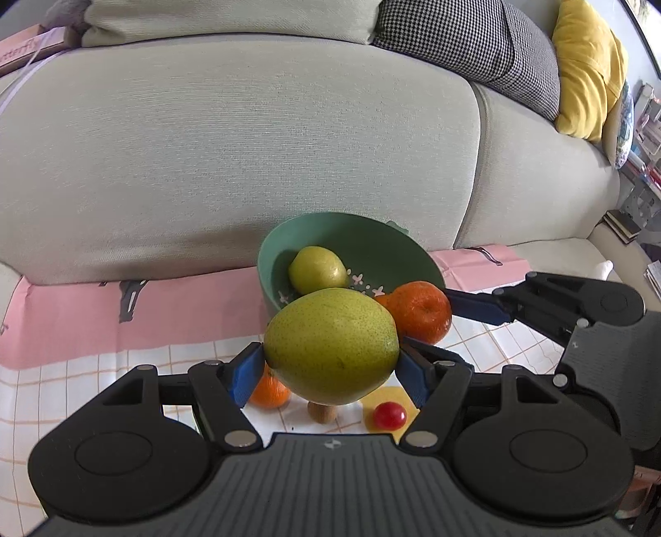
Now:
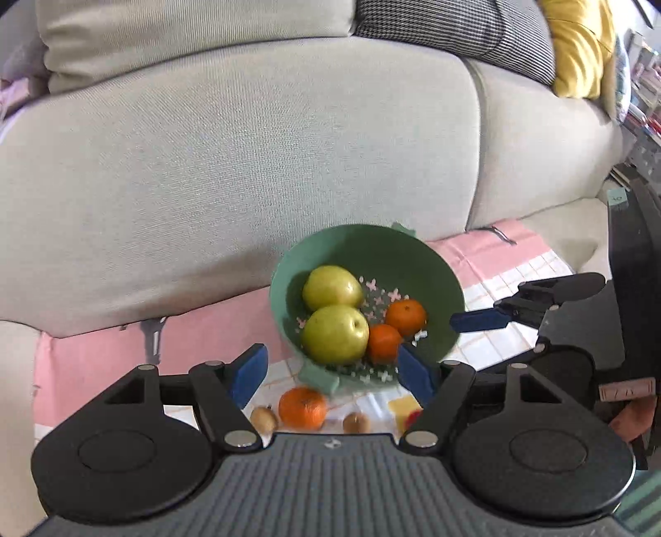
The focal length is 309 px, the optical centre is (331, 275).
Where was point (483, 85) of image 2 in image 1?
[487, 110]
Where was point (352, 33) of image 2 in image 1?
[370, 42]
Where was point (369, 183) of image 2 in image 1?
[365, 181]
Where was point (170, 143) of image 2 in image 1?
[184, 109]
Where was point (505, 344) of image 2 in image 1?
[480, 352]
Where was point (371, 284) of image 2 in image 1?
[357, 278]
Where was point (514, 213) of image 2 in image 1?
[504, 240]
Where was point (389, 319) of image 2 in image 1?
hidden
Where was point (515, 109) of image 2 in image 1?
[515, 137]
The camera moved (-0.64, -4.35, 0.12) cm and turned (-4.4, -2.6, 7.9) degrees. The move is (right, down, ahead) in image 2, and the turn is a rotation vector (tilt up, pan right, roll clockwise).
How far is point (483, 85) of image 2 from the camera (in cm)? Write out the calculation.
In image 1: (487, 110)
Lens distortion: too large to triangulate
Depth ~ 39.4 cm
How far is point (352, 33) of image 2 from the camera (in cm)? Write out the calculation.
In image 1: (370, 42)
Lens distortion: too large to triangulate
Depth ~ 33.8 cm
